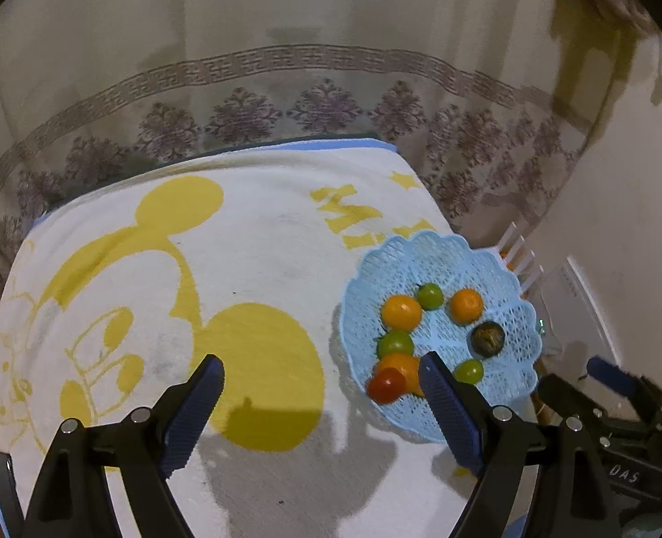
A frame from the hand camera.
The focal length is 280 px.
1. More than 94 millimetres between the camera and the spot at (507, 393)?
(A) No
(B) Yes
B
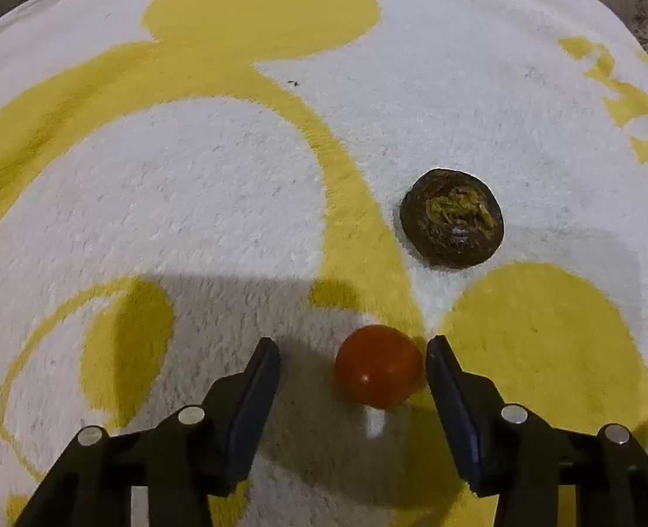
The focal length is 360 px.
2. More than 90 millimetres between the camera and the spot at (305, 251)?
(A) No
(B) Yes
B
